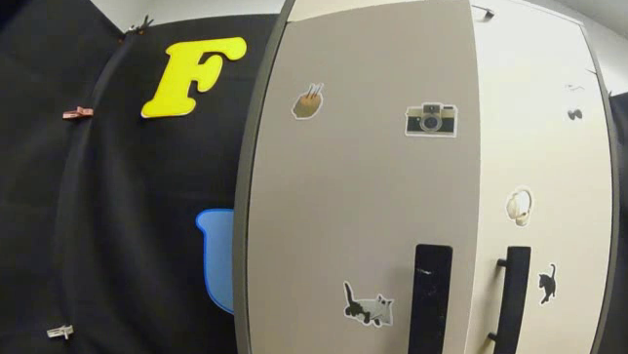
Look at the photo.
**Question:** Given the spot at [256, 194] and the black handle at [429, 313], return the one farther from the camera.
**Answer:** Probably the spot at [256, 194].

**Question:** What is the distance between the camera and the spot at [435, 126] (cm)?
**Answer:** Roughly 28.1 cm.

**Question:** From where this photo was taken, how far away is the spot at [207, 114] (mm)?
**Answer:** About 867 mm.

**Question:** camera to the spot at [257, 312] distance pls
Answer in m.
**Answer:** 0.352 m from the camera.

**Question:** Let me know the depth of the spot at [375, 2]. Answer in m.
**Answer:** It's 0.424 m away.

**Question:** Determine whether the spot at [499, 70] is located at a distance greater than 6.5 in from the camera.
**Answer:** Yes

